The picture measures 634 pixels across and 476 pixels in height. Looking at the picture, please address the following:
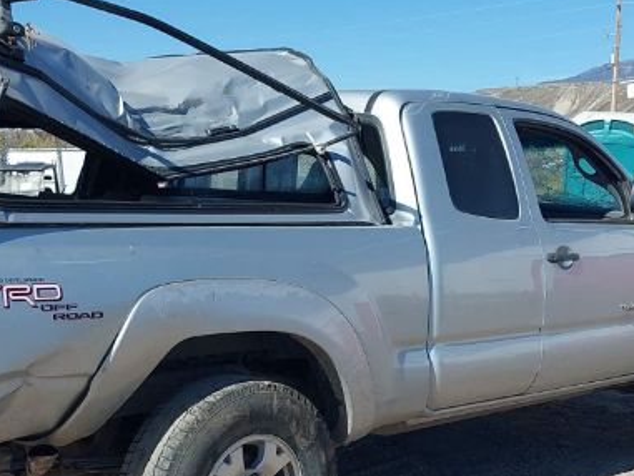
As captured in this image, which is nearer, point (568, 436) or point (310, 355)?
point (310, 355)

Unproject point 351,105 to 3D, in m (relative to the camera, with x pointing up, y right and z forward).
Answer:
(0.59, 0.16, 5.03)

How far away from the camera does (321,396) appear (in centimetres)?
455

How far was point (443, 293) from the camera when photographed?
4.77 m

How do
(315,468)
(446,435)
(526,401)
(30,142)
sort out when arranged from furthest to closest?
(30,142) → (446,435) → (526,401) → (315,468)

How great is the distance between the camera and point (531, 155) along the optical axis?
5.61 meters

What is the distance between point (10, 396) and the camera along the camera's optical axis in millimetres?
3404

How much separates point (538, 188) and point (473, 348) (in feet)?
3.52

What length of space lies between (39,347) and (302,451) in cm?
122

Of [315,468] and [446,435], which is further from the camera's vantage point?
[446,435]

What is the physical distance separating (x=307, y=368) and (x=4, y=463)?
1408 mm

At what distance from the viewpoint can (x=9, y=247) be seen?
3.40m

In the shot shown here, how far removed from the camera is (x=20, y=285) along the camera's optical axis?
3.39 m

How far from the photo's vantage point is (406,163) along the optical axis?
4.86 m

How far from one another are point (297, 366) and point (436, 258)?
30.4 inches

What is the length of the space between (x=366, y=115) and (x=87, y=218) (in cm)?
170

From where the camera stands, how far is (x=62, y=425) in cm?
363

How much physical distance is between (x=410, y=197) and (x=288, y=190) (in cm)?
59

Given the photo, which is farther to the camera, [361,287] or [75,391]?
[361,287]

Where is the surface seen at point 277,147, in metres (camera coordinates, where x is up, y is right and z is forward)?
(0.38, -0.17, 4.66)

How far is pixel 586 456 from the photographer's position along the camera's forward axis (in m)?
6.50

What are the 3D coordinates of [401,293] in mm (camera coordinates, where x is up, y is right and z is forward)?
(-236, 356, 4582)

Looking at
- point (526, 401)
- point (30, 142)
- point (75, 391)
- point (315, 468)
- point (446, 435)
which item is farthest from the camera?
point (30, 142)
